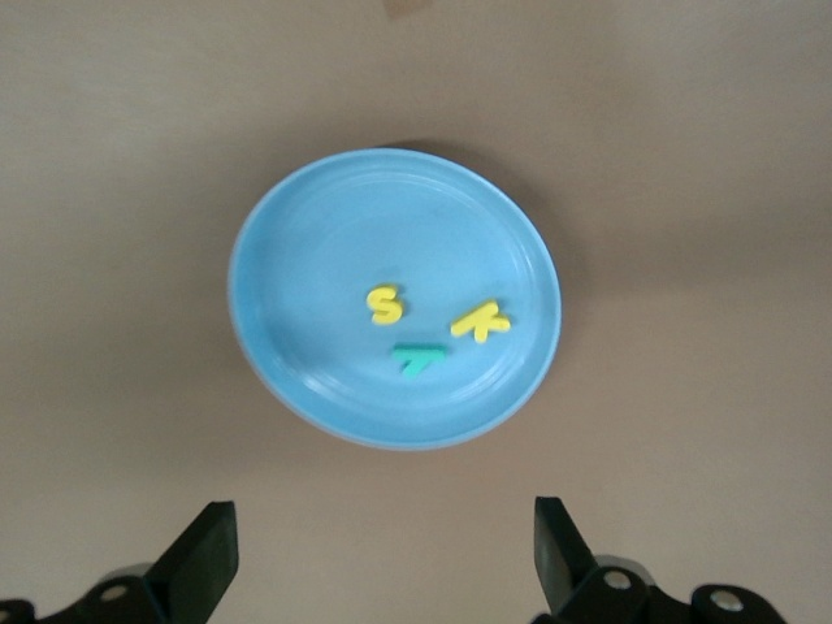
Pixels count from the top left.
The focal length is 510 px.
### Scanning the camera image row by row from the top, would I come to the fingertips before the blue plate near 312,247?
No.

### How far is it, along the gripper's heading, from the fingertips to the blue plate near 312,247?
146 millimetres in the pointing direction.

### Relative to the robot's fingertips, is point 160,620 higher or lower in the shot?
Point 160,620 is lower in the shot.

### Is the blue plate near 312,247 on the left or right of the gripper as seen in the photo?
Left!

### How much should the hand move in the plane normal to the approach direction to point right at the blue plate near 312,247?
It's 54 millimetres left and 92 millimetres up in the gripper's frame.

